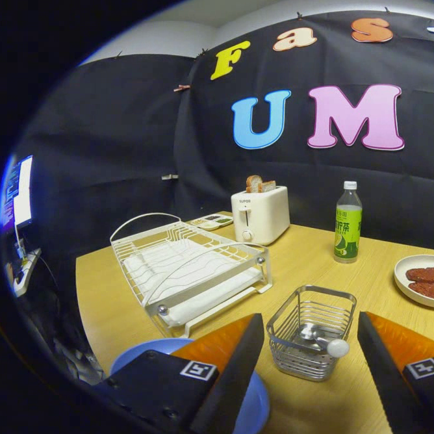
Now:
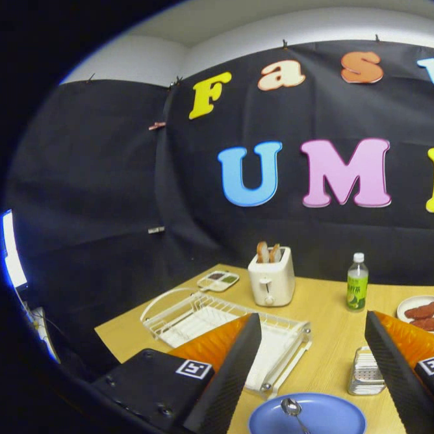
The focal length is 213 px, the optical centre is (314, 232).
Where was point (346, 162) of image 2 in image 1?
[354, 105]
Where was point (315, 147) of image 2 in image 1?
[323, 92]
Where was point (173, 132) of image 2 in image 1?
[195, 92]
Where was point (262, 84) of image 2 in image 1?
[276, 47]
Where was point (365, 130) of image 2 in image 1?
[375, 79]
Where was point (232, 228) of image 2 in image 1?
[238, 172]
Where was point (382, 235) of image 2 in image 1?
[394, 183]
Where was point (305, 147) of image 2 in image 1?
[312, 92]
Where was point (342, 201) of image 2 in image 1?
[349, 142]
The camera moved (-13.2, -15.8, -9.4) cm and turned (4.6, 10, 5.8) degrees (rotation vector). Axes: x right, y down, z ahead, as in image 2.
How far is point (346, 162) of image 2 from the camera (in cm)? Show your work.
Match in image 1: (354, 105)
Lens distortion: too large to triangulate
Estimated depth: about 73.1 cm
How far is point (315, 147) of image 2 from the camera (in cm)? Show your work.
Match in image 1: (323, 92)
Lens distortion: too large to triangulate
Estimated depth: about 73.3 cm
